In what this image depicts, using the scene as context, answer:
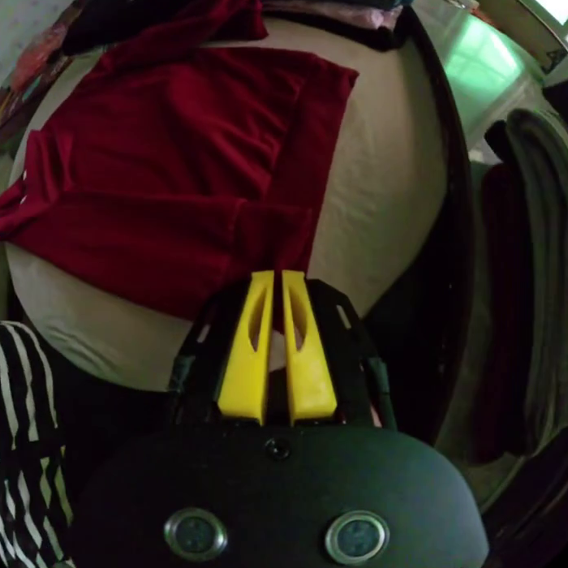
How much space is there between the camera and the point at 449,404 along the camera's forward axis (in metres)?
0.183

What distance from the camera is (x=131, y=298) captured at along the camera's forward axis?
0.246 m

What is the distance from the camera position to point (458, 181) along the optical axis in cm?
20.5

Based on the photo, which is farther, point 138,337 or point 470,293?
point 138,337

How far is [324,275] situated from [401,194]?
0.134 m

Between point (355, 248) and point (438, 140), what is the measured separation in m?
0.208

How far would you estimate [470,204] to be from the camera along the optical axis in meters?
0.187

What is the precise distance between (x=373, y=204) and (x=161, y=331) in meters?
0.288

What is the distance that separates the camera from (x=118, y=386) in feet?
0.857

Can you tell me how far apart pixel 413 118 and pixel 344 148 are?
125 mm

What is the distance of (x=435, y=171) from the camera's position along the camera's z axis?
236mm

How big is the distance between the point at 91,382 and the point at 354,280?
405 millimetres

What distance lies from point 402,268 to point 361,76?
0.277 metres

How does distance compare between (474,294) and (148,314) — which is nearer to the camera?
(474,294)

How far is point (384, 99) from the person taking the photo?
0.767ft

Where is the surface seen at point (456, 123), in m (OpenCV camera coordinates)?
(0.220, -0.197, 0.196)

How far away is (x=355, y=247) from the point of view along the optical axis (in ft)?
0.776

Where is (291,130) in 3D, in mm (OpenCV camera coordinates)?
(10, -178, 231)

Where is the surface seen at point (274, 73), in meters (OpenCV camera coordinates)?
(-0.010, -0.270, 0.220)

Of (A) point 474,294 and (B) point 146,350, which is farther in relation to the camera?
(B) point 146,350

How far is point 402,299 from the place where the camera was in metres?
0.239
